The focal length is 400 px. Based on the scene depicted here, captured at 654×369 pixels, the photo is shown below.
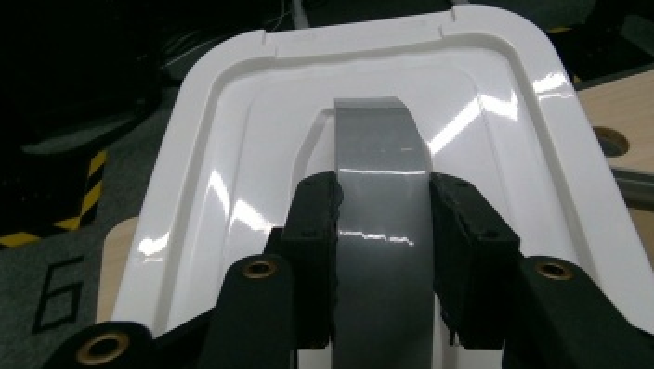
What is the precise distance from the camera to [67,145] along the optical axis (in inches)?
61.35

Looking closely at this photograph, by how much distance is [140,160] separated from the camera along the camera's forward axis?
1.463 meters

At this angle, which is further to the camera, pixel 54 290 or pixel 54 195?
pixel 54 195

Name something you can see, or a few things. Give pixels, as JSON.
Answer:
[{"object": "lid", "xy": [235, 160]}]

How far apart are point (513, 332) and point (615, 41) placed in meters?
1.806

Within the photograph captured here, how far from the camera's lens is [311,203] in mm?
90

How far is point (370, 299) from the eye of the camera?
92 mm

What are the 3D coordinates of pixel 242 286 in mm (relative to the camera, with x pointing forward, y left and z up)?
(67, 14, -17)

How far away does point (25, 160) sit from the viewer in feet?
4.280

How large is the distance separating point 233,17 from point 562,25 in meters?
1.466

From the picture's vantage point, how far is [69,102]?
152.9cm

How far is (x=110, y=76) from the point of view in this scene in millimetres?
1515

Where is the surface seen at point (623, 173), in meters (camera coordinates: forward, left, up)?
(0.249, -0.192, 0.007)

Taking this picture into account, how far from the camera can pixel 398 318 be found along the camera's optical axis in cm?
9.3

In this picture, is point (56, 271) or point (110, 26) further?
point (110, 26)

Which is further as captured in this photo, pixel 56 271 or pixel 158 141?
pixel 158 141

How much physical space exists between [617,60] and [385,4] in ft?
3.455

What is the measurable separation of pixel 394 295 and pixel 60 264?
1.383 m
